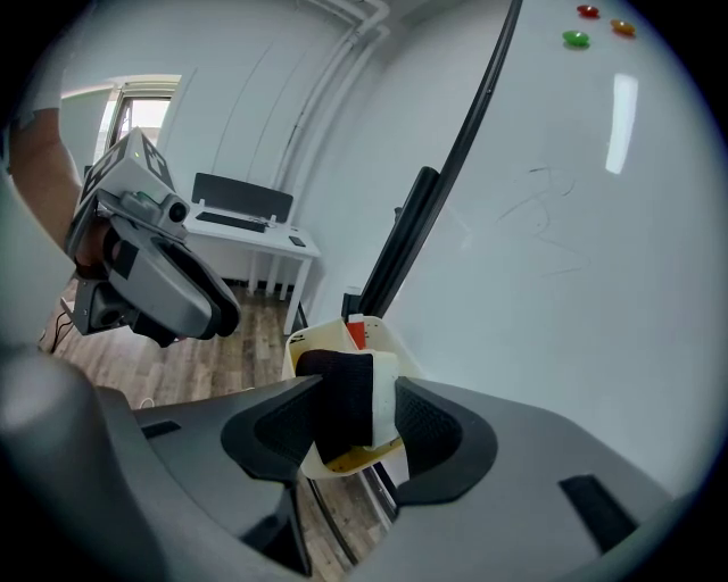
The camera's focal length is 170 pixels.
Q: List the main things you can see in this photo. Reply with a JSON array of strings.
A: ["whiteboard", "round magnets", "white desk", "dark panel on the desk", "window", "wall pipes", "wood-look floor", "pale container", "black and white block", "gripper jaws", "second gripper device", "person's arm"]
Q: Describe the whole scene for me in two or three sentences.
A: A gripper holds a black and white block over a pale container, next to a large whiteboard with a few faint marks and colored magnets on it. On the left, a person's arm is by a second grey gripper device. Behind it are a white desk, wall pipes, a window and a wood-look floor.
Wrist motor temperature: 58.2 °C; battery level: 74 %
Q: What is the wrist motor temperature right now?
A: The wrist motor temperature is 58.2 °C.
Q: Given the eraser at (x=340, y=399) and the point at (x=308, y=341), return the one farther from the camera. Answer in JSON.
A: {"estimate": "point at (x=308, y=341)"}
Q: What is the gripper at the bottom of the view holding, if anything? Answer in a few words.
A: A black and white block, likely an eraser
